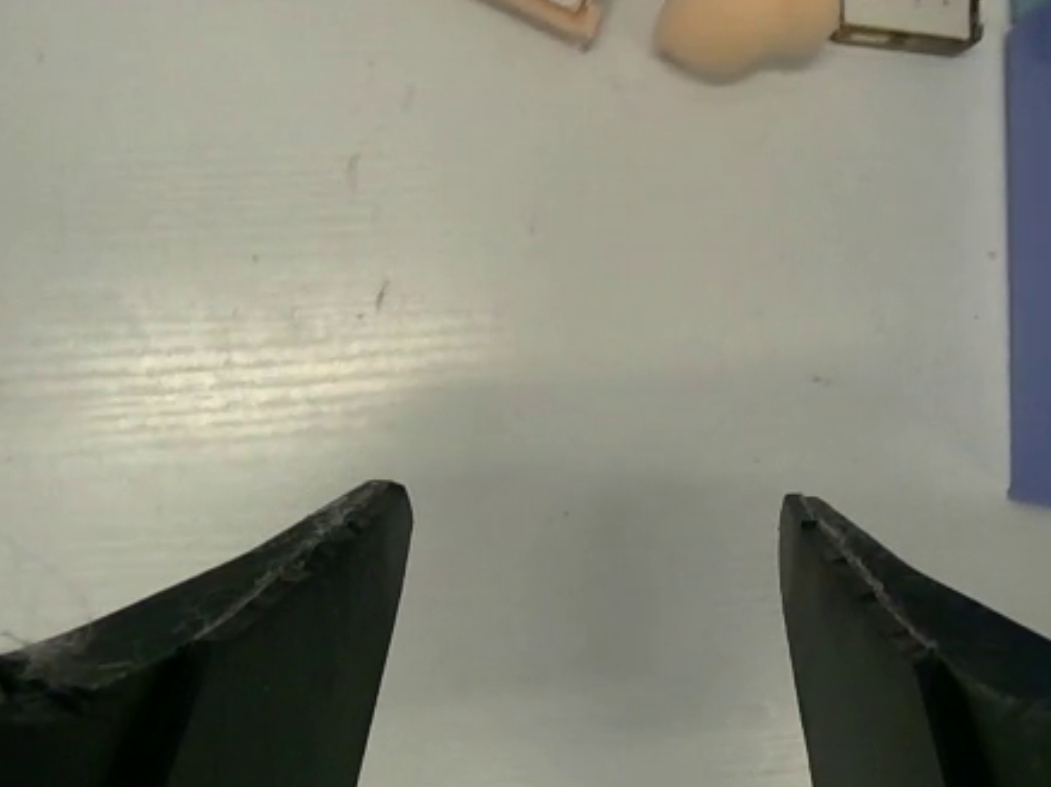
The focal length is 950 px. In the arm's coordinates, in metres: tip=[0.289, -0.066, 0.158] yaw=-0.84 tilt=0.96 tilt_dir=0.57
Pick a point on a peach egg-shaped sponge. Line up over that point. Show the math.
Peach egg-shaped sponge: at (757, 5)
Where the gripper would land: (503, 485)
Offset right in the image ≈ 0.067 m
Offset up in the image ≈ 0.141 m
Image right, in the arm's axes = (cos(yaw), sin(yaw)) = (cos(-0.84), sin(-0.84)) = (0.667, -0.745)
Image up, in the arm's axes = (-sin(yaw), cos(yaw)) = (0.745, 0.667)
Move = offset right × image right + offset up × image up = 0.067 × (0.667, -0.745) + 0.141 × (0.745, 0.667) = (0.150, 0.044) m
Goal = tip + move = (0.289, -0.066) + (0.150, 0.044) = (0.439, -0.022) m
Distance to move = √(0.150² + 0.044²) = 0.156 m
Lined up already (within 0.02 m)? 0.156 ≥ 0.02, so no
